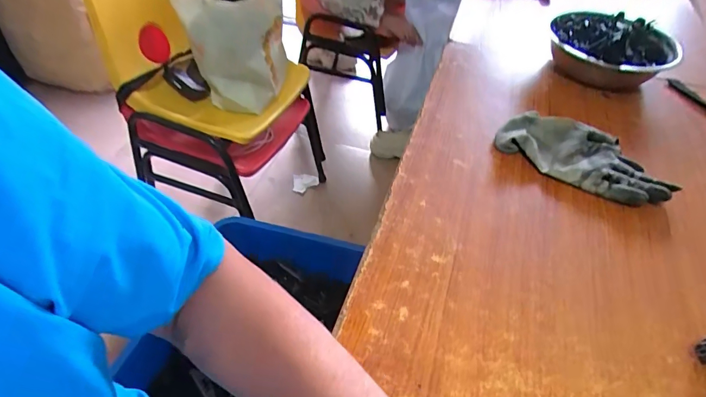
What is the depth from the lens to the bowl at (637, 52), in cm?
70.1
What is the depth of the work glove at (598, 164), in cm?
53.5
